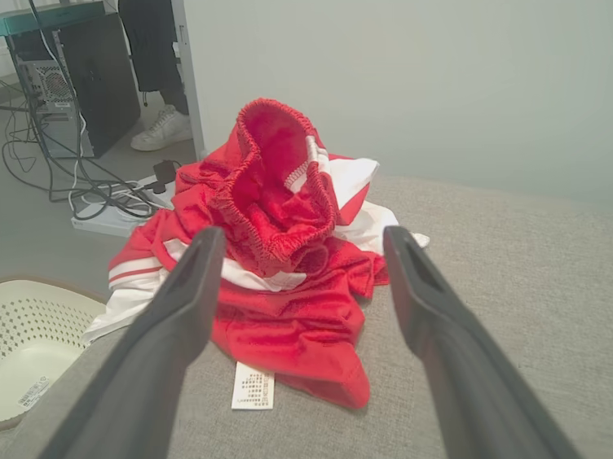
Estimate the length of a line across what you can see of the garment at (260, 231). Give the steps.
Real span ~ 16.8 cm
Opposite edges: (229, 354), (293, 109)
Apparent span = sqrt((293 - 229)**2 + (354 - 109)**2) = 253 px
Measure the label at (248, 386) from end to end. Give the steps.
Real span ~ 2.4 cm
Opposite edges: (234, 385), (273, 388)
Apparent span = sqrt((273 - 234)**2 + (388 - 385)**2) = 39 px
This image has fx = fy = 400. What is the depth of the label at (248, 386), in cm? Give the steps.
Depth = focal length * real span / apparent span = 400 * 2.4 / 39 = 24.6 cm
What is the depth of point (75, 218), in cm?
115.3
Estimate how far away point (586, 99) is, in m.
0.628
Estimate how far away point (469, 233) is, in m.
0.381
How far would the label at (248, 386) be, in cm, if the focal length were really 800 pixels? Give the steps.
Depth = focal length * real span / apparent span = 800 * 2.4 / 39 = 49.2 cm
